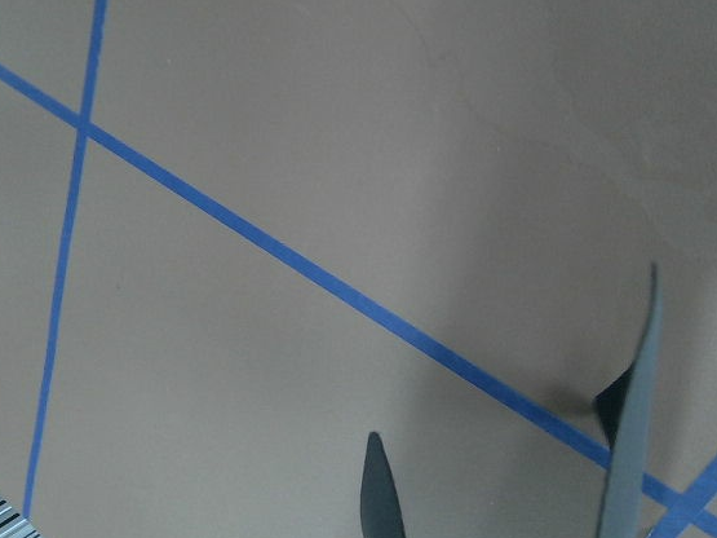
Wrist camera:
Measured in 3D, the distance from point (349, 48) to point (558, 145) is 112 millimetres.
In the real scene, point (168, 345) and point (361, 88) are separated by 224 millimetres, point to point.
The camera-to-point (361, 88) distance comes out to 297 millimetres.
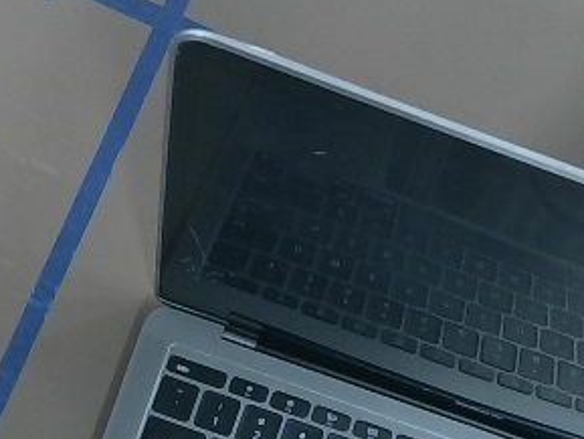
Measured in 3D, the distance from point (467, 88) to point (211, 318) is 154 millimetres.
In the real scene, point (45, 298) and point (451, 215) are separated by 221 millimetres, point to point.
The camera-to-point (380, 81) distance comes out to 420 millimetres.
